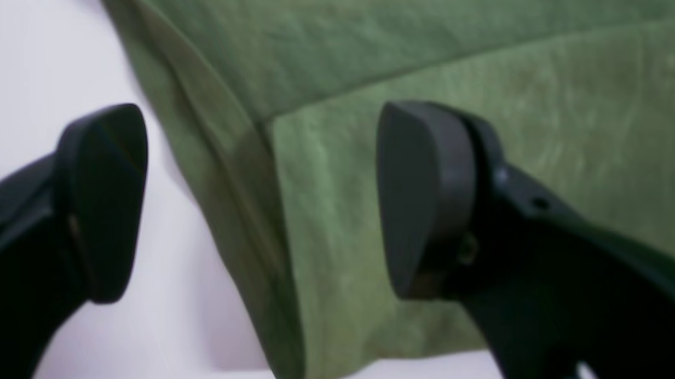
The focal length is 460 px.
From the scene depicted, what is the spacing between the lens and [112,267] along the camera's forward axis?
8.7 centimetres

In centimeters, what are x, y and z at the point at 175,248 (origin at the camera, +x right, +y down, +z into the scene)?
(-7.8, 2.8, 21.6)

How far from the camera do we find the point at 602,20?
18.9 cm

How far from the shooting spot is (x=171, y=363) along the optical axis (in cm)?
22.5

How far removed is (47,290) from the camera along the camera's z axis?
0.075 meters

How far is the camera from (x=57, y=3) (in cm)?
20.1

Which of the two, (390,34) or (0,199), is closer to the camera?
(0,199)

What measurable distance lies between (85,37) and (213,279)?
131 mm

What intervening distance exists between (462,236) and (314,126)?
0.129 metres

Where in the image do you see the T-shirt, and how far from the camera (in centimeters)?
(487,19), 19.1 centimeters

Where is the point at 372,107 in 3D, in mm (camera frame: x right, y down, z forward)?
(14, -35, 199)

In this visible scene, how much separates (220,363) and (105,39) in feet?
0.539

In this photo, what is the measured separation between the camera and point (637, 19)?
18.8 cm

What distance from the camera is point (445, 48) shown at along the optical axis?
0.193m

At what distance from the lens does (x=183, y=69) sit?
0.201 metres

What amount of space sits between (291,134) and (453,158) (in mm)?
132

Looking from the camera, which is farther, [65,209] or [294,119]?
[294,119]

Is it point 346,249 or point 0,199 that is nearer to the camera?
point 0,199
